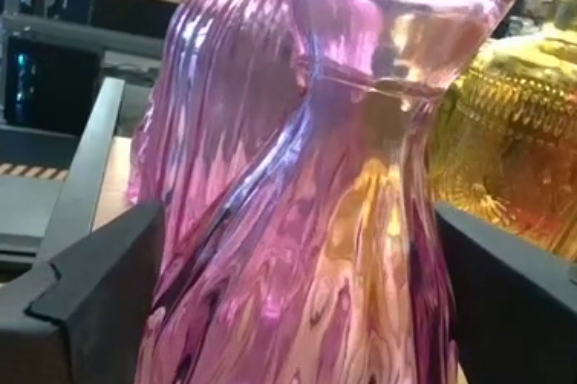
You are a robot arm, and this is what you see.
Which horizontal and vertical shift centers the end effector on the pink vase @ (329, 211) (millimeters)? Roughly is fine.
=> 3 mm to the right, then 14 mm up
